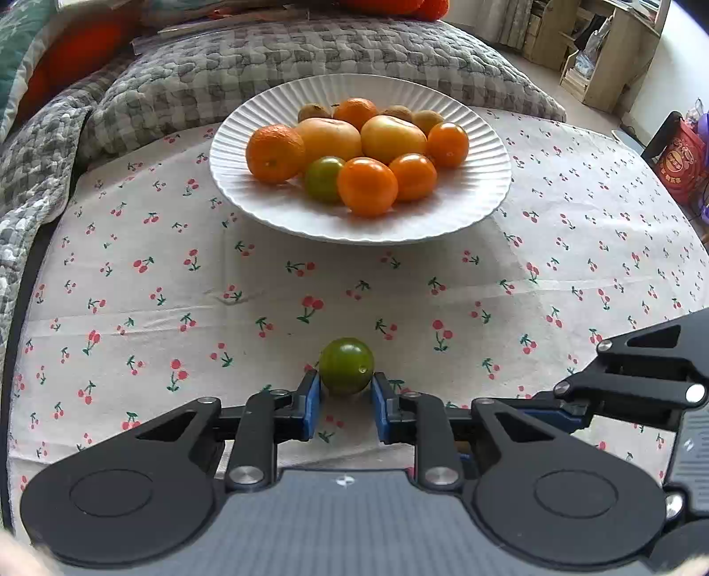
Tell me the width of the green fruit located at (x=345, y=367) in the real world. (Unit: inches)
1.0 inches
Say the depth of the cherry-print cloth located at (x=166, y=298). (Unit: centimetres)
19.0 centimetres
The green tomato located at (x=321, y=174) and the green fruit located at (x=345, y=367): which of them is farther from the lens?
The green tomato
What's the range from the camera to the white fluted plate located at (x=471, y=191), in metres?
0.196 metres
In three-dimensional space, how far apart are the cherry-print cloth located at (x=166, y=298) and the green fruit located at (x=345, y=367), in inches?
4.9 inches
